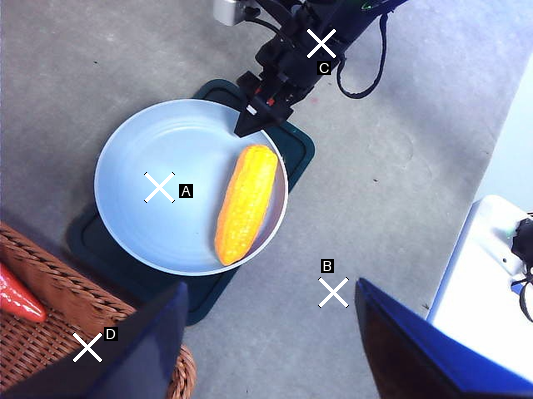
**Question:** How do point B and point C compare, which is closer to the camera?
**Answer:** point C

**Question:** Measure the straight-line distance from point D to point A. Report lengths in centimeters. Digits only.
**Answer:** 36.0

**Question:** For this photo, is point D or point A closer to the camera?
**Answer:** point D

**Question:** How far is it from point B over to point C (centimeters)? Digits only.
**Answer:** 26.5

